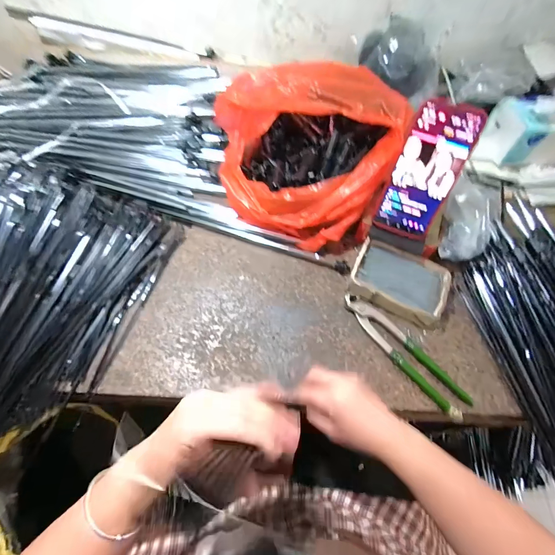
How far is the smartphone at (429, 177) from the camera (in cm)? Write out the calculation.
Edge pixels: (457, 104), (402, 236)
Actual span across the view: about 18.7 cm
Span in pixels = sqrt((457 - 402)^2 + (236 - 104)^2) = 143 px
Focal length: about 320 px
Depth = focal length * actual span / span in pixels = 320 * 18.7 / 143 = 41.8 cm
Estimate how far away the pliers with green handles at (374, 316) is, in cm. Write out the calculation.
Edge pixels: (344, 296), (462, 414)
Actual span across the view: about 22.3 cm
Span in pixels = sqrt((462 - 344)^2 + (414 - 296)^2) = 167 px
Depth = focal length * actual span / span in pixels = 320 * 22.3 / 167 = 42.7 cm
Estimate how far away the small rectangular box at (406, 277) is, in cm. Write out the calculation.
Edge pixels: (355, 261), (447, 303)
Actual span across the view: about 14.7 cm
Span in pixels = sqrt((447 - 355)^2 + (303 - 261)^2) = 101 px
Depth = focal length * actual span / span in pixels = 320 * 14.7 / 101 = 46.6 cm
